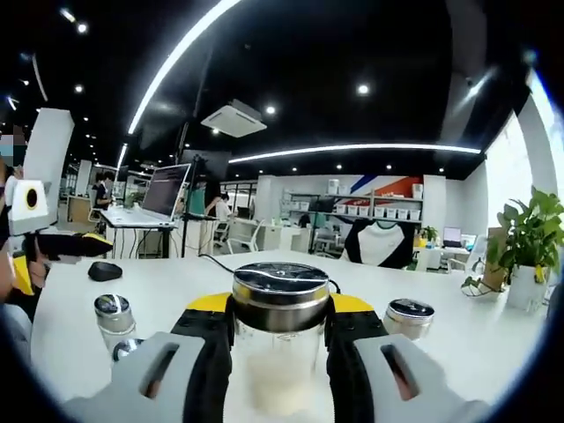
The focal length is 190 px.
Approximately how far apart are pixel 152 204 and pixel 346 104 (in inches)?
124.02

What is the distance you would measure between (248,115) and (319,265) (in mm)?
2842

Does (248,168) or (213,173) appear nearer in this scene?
(213,173)

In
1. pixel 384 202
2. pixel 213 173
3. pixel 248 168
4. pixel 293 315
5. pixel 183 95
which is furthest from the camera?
pixel 248 168

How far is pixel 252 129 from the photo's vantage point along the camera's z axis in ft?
10.59

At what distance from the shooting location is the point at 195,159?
1.74m

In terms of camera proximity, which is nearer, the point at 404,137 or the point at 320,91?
the point at 320,91

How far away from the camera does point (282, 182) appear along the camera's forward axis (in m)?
5.89

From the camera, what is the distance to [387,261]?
2.877ft

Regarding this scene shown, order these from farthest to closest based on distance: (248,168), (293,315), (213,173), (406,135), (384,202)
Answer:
(248,168) > (384,202) > (406,135) > (213,173) > (293,315)

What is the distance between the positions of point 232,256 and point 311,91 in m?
2.82

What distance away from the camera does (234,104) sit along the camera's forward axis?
2.57 metres

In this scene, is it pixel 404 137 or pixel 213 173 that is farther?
pixel 404 137

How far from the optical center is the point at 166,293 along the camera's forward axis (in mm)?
323

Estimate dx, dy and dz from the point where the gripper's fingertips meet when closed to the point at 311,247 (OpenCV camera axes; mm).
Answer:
(682, 743, 3906)

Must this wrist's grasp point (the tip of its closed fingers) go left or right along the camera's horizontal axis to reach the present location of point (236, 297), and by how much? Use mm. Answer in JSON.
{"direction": "left", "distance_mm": 35}

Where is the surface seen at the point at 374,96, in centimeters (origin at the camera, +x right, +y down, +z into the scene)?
(148.7, -181.7, 226.0)

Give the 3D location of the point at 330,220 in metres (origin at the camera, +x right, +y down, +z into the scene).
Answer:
(1.386, 0.268, 5.054)

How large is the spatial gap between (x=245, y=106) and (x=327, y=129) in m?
1.80

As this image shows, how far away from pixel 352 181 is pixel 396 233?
456.5cm

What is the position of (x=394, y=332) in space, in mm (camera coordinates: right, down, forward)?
(103, 110, 118)

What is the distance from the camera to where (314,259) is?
95.2 cm

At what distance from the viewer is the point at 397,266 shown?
2.685ft

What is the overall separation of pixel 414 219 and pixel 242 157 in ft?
16.25

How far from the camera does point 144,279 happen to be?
345 millimetres

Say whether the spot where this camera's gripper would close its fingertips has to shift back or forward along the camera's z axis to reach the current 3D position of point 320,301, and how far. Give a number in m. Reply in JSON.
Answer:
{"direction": "back", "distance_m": 0.039}

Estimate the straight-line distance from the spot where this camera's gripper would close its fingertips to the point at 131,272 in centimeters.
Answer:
47.5
